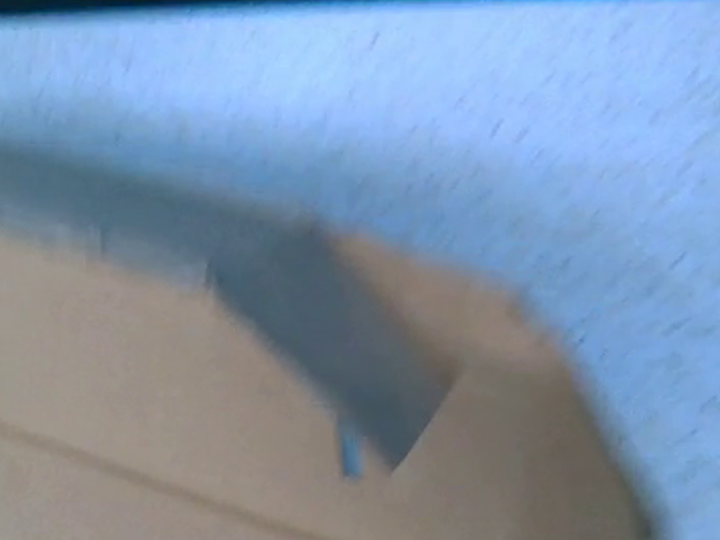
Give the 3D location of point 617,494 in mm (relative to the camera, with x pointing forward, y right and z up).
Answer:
(151, 50, -44)

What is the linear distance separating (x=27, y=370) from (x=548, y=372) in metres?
0.214

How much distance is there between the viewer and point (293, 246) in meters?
0.164

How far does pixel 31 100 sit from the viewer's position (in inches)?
19.98

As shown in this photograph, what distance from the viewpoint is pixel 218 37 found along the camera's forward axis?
1.711 feet

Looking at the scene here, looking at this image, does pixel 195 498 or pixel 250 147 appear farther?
pixel 250 147

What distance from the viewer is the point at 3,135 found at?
49.1 cm

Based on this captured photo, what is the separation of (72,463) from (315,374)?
23.2 centimetres

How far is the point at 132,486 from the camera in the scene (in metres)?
0.326

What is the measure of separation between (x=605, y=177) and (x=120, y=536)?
11.43 inches

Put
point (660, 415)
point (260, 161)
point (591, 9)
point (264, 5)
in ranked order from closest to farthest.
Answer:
point (660, 415)
point (260, 161)
point (591, 9)
point (264, 5)

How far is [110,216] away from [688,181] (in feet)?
1.067

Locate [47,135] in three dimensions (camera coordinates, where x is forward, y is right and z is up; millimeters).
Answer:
(486, -187, 80)

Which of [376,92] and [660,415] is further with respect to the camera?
[376,92]

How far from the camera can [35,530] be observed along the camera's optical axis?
1.063 feet

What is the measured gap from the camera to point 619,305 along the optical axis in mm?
367

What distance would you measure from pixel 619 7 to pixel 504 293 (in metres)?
0.392

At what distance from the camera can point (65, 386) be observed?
0.965ft

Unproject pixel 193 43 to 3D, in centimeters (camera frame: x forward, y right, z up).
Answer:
(52.0, -10.6, 14.3)

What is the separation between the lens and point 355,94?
47.4 centimetres

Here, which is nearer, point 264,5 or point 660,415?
point 660,415

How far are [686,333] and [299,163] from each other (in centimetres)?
22.2

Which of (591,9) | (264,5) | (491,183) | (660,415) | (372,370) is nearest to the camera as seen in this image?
(372,370)
